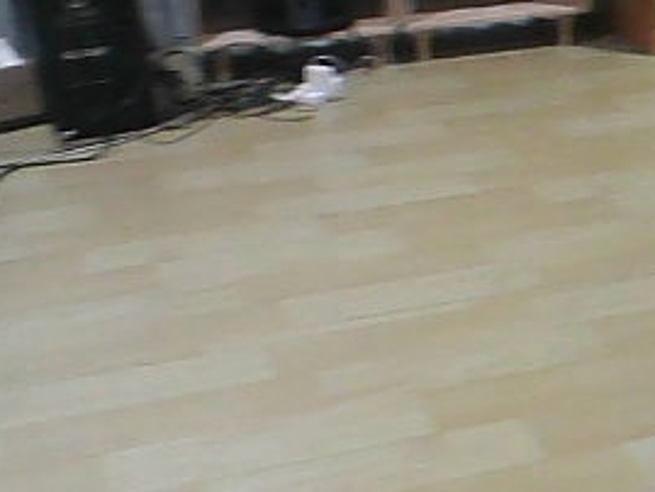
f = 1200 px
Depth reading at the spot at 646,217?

The camera is 7.9 ft from the spot at 646,217.

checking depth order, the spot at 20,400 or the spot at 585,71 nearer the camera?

Pretty sure it's the spot at 20,400.

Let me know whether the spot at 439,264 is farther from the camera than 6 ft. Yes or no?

Yes.

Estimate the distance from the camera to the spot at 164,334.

The depth is 7.0 ft.

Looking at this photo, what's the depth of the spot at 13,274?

Roughly 7.9 ft from the viewpoint.

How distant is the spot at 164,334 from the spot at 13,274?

Around 1.4 ft.

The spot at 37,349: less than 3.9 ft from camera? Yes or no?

No.

